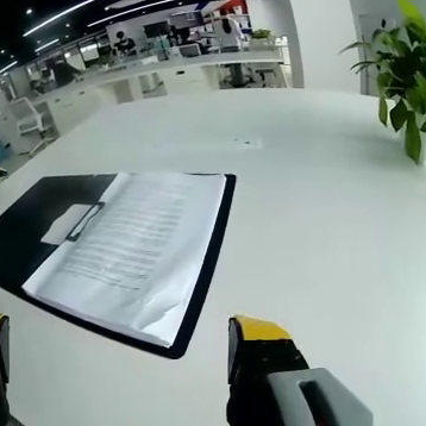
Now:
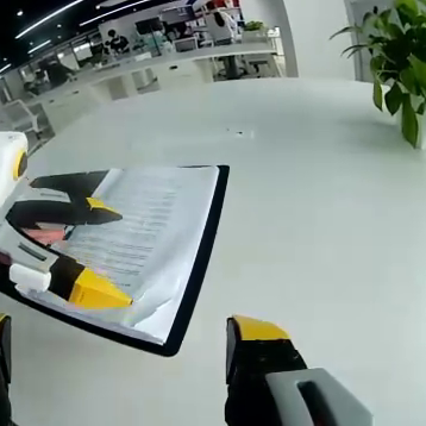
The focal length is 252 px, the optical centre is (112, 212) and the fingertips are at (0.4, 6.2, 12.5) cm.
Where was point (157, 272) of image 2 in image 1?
[166, 276]
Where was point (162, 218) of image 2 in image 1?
[171, 224]
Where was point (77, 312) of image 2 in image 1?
[84, 313]
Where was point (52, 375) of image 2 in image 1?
[57, 374]
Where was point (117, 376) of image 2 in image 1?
[120, 376]
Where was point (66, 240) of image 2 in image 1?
[73, 242]
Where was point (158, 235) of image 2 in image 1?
[167, 240]
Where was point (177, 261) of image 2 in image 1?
[185, 266]
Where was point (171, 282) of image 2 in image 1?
[180, 287]
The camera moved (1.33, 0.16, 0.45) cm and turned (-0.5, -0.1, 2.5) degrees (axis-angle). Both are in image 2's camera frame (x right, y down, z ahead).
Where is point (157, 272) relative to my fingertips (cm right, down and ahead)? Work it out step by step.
Match in image 1: (166, 276)
Lens distortion: too large to triangulate
Estimated depth ≈ 26.1 cm
Right of the camera ≈ 4.8 cm
Down from the camera ≈ 6.4 cm
Offset = (right, down, depth) - fingertips = (4.8, 6.4, 26.1) - (0.4, 6.2, 12.5) = (4.4, 0.2, 13.6) cm
Is that point where the fingertips would close? no
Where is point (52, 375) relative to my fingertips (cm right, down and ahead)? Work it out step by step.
Match in image 1: (57, 374)
Lens distortion: too large to triangulate
Estimated depth ≈ 21.2 cm
Right of the camera ≈ -6.1 cm
Down from the camera ≈ 16.6 cm
Offset = (right, down, depth) - fingertips = (-6.1, 16.6, 21.2) - (0.4, 6.2, 12.5) = (-6.5, 10.4, 8.7) cm
Is that point where the fingertips would close? no
